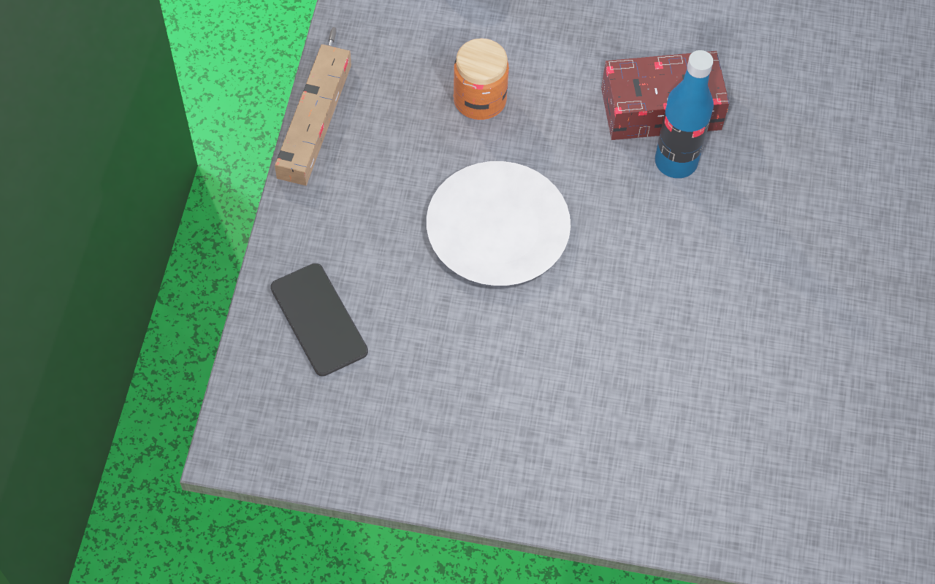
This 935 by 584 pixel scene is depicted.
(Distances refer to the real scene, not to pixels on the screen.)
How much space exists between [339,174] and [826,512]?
78.1 centimetres

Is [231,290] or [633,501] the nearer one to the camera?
[633,501]

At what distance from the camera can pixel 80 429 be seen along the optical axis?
9.130 ft

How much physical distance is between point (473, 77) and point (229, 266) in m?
1.11

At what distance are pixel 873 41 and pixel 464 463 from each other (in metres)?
0.88

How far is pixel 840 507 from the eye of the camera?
202.5 centimetres

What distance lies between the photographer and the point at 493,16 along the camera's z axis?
7.764 feet

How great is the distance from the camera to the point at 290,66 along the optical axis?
11.140ft

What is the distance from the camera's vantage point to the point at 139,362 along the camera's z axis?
10.080 ft

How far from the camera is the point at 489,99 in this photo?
2235 millimetres

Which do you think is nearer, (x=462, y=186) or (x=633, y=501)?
(x=633, y=501)

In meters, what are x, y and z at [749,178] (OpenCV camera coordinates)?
(0.385, -0.155, 2.246)

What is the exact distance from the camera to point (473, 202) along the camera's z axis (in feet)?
7.27

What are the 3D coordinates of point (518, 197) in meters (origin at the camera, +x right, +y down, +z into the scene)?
(0.068, -0.128, 2.220)

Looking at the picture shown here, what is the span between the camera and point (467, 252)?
217.6 centimetres

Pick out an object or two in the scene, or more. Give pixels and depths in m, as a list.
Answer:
- jar (481,79): 2.196 m
- phone (319,319): 2.123 m

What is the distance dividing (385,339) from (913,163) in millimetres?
770

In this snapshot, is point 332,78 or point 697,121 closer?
point 697,121
